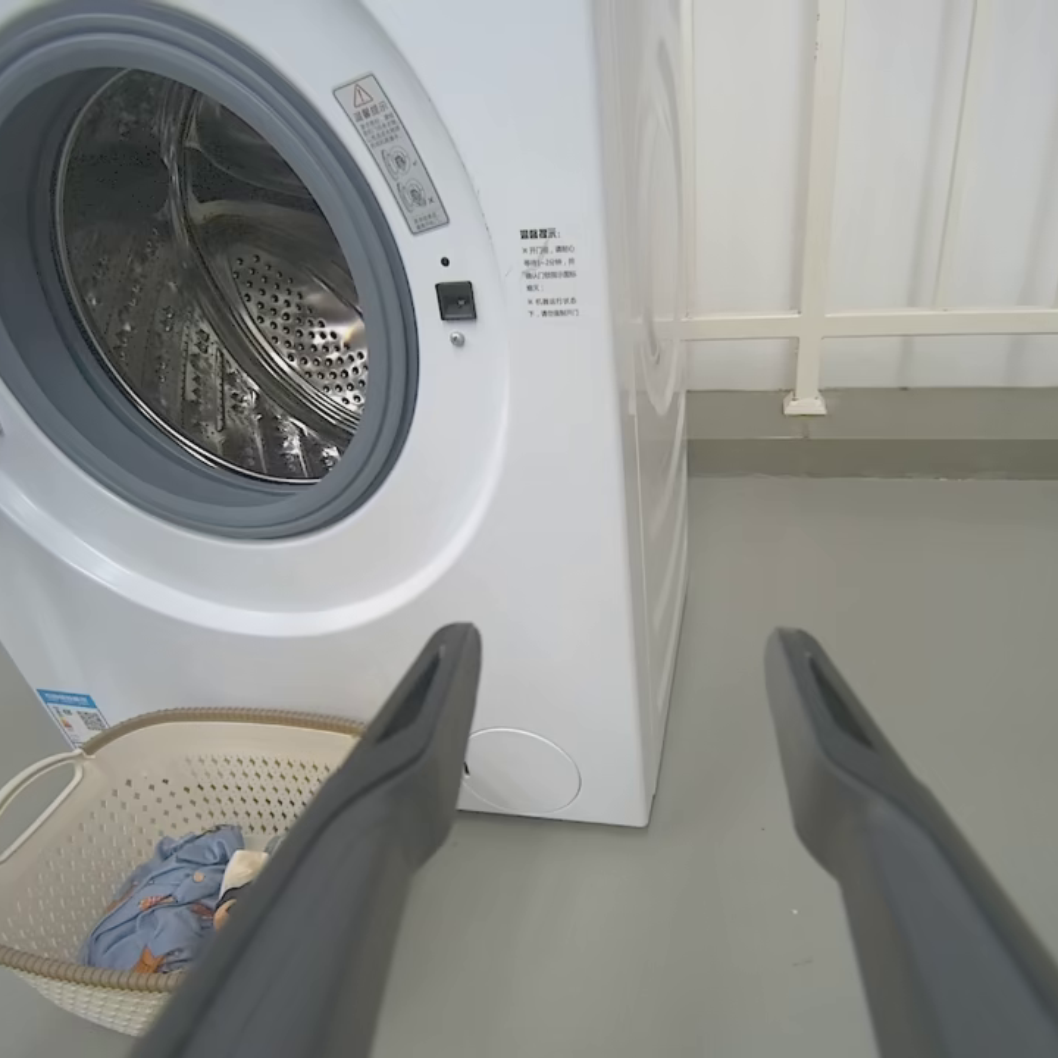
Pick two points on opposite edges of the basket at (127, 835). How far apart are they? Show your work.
Real size ≈ 22.0 cm
Opposite edges: (23, 978), (219, 710)
Apparent size = √((219 − 23)² + (978 − 710)²) = 332 px
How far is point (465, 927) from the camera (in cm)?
55.7
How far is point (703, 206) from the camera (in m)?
1.116
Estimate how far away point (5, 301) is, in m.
0.474
